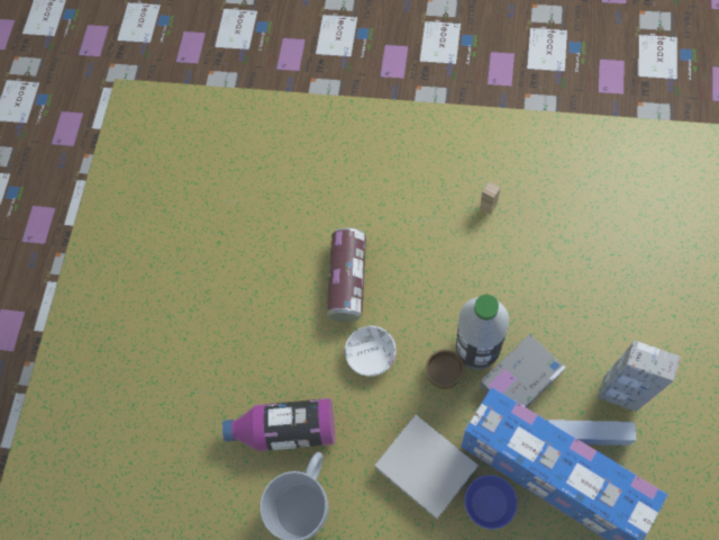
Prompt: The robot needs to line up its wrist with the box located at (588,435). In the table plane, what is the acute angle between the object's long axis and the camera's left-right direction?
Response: roughly 2°

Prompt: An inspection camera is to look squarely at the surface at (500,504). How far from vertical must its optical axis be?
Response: roughly 1°

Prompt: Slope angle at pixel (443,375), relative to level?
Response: roughly 0°

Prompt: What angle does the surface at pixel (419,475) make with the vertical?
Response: roughly 90°

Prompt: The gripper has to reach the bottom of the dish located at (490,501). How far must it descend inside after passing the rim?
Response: roughly 3cm

